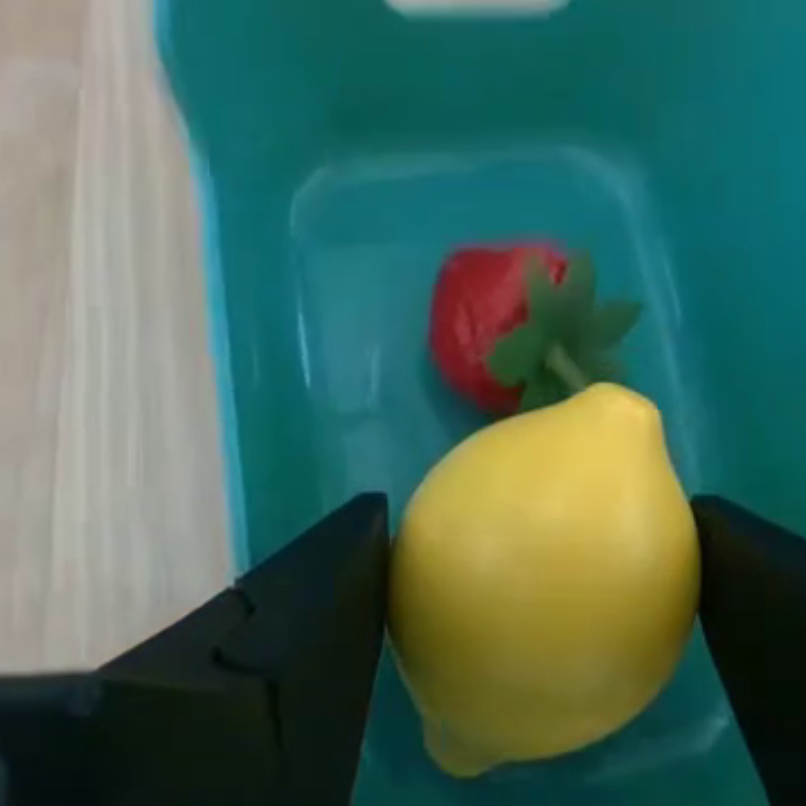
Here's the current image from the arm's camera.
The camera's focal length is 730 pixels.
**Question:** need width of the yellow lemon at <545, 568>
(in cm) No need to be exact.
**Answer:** ~4 centimetres

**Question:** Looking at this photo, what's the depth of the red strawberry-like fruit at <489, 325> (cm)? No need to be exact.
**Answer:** ~13 centimetres

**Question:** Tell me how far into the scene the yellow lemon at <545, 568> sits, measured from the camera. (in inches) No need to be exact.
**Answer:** ~3 inches

